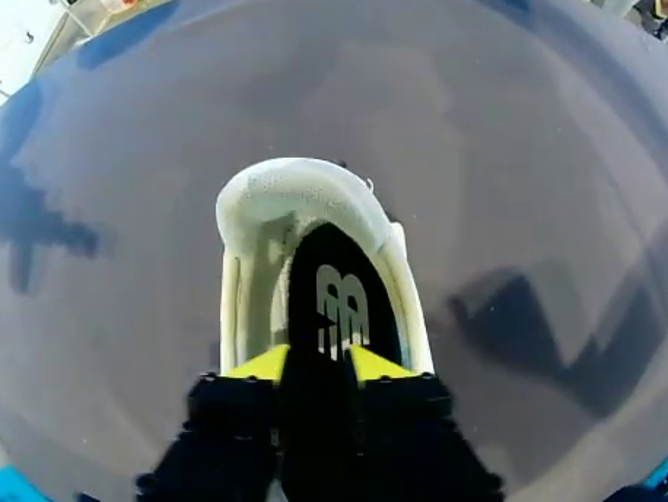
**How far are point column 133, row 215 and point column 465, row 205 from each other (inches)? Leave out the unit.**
9.5

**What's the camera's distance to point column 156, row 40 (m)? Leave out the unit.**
0.223

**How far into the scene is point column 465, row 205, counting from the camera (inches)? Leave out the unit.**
7.4

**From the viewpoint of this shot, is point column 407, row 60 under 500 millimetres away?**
yep

